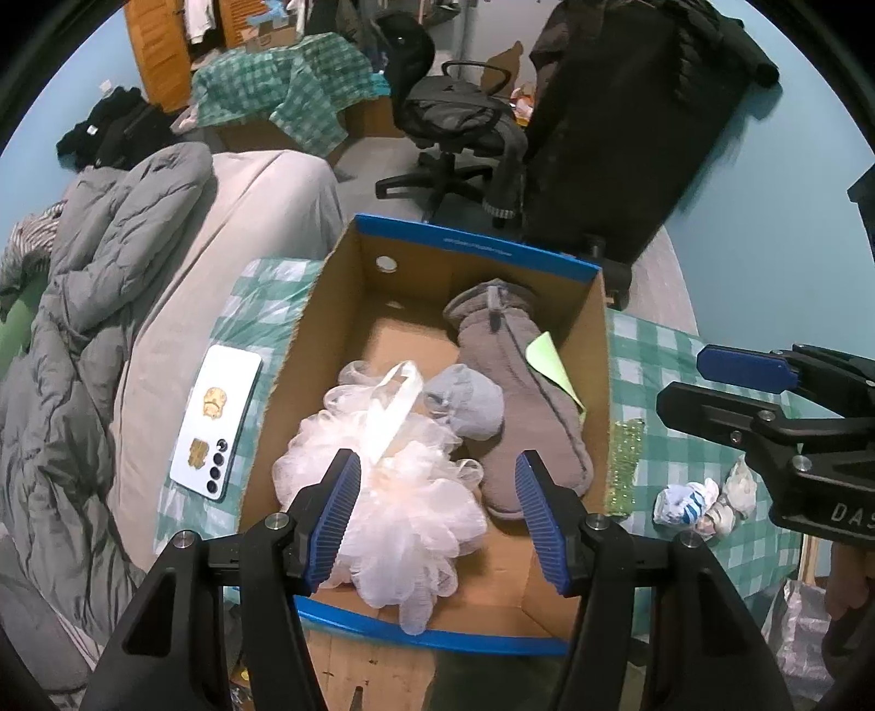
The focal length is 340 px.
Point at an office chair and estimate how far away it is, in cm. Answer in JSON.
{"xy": [454, 126], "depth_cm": 82.2}
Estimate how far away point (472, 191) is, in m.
1.246
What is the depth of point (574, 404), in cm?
24.0
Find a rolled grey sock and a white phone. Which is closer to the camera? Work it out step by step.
Rolled grey sock: at (465, 402), depth ~ 23.3 cm
White phone: at (216, 421), depth ~ 27.3 cm
Depths: 23.3 < 27.3
Closer to the camera: rolled grey sock
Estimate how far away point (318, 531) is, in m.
0.073
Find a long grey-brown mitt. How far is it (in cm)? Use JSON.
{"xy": [525, 394], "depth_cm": 25.3}
